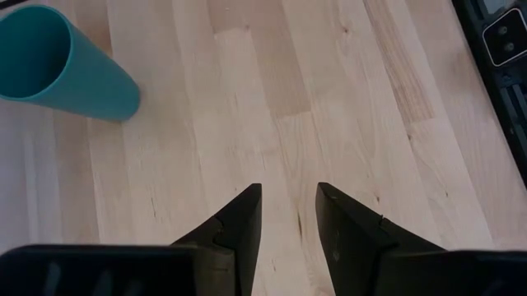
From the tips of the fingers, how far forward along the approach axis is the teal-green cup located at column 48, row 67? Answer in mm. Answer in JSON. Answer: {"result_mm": 188}
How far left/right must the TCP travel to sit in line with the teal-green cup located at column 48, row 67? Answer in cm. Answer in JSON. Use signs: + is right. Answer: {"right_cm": -23.6}
